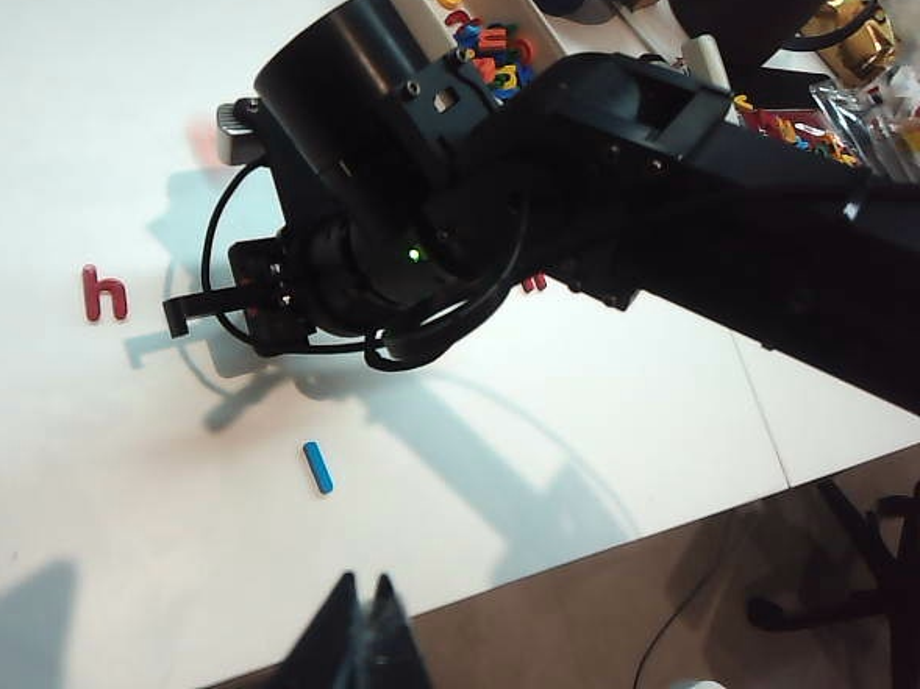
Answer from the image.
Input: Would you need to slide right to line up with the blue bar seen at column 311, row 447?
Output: no
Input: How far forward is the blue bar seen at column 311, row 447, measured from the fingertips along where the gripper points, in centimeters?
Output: 26.5
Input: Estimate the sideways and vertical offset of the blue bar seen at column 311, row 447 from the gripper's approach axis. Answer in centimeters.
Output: left 6.6, down 19.3
